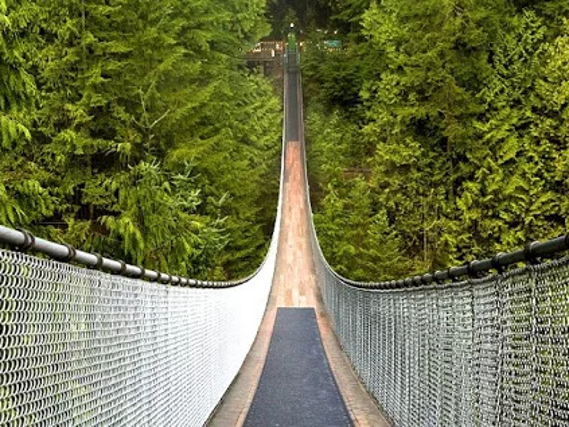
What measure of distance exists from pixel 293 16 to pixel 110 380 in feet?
243

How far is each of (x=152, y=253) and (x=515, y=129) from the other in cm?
1718

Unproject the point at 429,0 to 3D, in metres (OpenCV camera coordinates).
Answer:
(4.61, -6.74, 26.36)

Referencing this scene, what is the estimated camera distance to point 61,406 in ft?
9.97

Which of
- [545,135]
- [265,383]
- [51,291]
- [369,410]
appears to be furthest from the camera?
[545,135]

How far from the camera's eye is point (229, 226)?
2569 cm

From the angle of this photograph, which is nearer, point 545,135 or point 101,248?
point 101,248

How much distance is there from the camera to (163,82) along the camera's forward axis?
20.0 m

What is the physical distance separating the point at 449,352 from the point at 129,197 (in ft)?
23.6

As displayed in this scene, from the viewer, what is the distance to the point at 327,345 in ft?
49.4

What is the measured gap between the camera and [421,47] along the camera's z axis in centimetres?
2680

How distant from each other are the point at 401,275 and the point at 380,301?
54.0ft

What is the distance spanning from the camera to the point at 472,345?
4.31 metres

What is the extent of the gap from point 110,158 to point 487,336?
14.5 m

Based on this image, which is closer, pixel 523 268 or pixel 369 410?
pixel 523 268

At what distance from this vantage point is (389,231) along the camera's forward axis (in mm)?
26271

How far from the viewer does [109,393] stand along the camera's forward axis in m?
3.83

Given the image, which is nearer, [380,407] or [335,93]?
[380,407]

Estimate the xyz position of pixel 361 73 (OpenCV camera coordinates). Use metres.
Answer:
(4.20, -7.67, 45.62)

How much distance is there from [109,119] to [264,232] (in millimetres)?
21927

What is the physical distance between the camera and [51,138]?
52.8 feet

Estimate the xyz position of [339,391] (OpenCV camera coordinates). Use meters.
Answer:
(0.65, 2.10, 9.86)

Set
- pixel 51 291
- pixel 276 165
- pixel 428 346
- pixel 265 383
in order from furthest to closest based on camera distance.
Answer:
pixel 276 165, pixel 265 383, pixel 428 346, pixel 51 291
